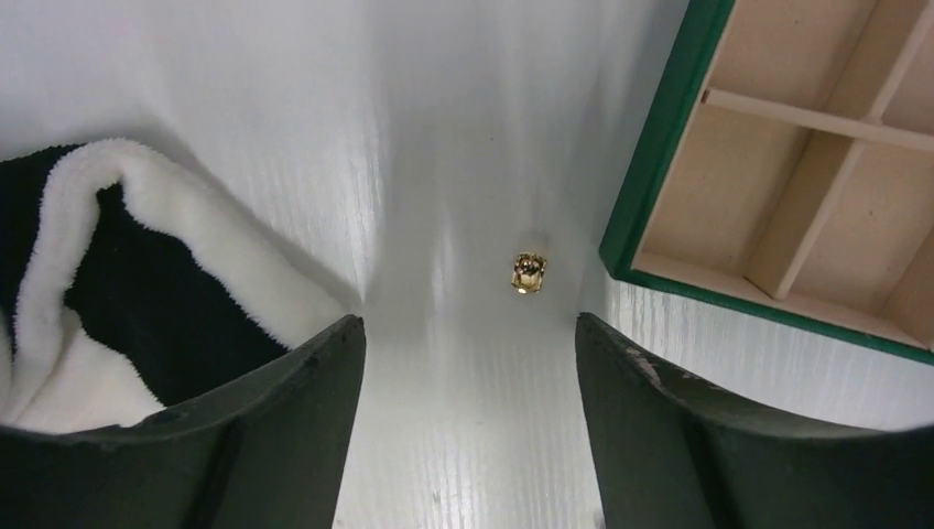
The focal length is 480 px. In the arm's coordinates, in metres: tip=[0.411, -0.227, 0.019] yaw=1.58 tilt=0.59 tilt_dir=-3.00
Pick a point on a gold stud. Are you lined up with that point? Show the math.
Gold stud: pixel (530, 265)
Spot straight below the gripper: (470, 319)
Error right in the image ≈ 0.018 m
Error up in the image ≈ 0.020 m
Image right, in the arm's axes = (cos(yaw), sin(yaw)) = (cos(1.58), sin(1.58)) = (-0.009, 1.000)
Image up, in the arm's axes = (-sin(yaw), cos(yaw)) = (-1.000, -0.009)
Move = error right × image right + error up × image up = 0.018 × (-0.009, 1.000) + 0.020 × (-1.000, -0.009) = (-0.020, 0.018) m
Target = tip + move = (0.411, -0.227) + (-0.020, 0.018) = (0.391, -0.209) m
Distance to move = √((-0.020)² + 0.018²) = 0.027 m
Lined up (within 0.02 m)? 0.027 ≥ 0.02, so no
